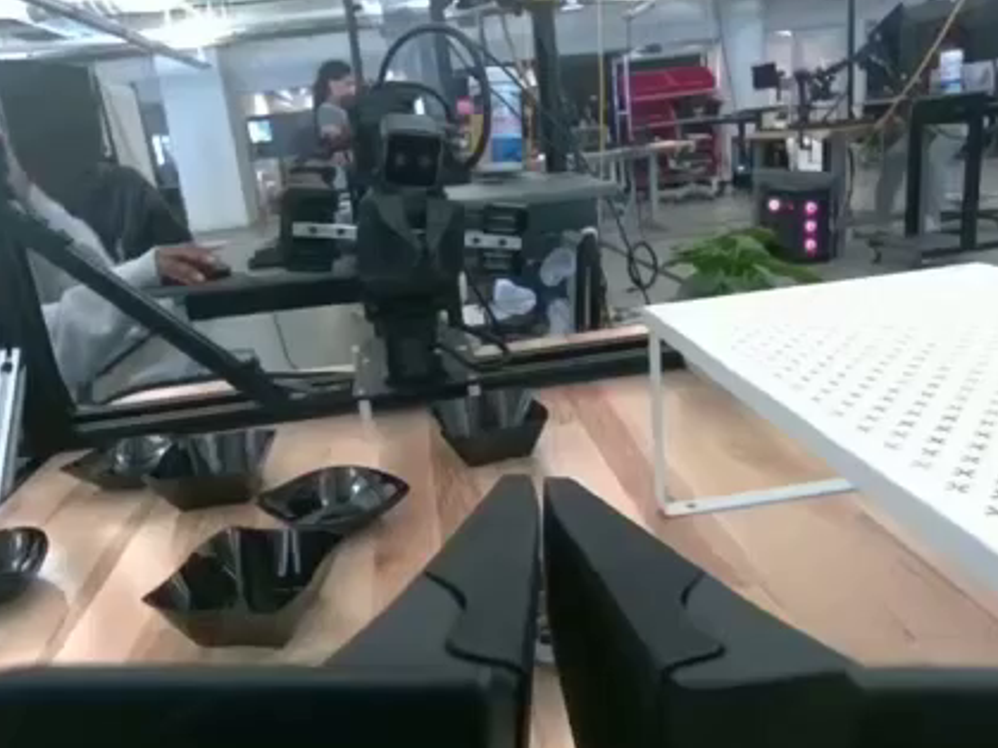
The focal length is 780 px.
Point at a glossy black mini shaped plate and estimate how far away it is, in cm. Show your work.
Position in the image: (334, 501)
Endpoints: (258, 501), (398, 501)
Size in pixels = 398 - 258 = 140 px
True size ~ 9.5 cm
Distance = focal length * true size / size in pixels = 780 * 9.5 / 140 = 52.9 cm
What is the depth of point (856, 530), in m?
0.45
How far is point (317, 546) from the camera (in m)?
0.49
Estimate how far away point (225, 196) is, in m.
3.63
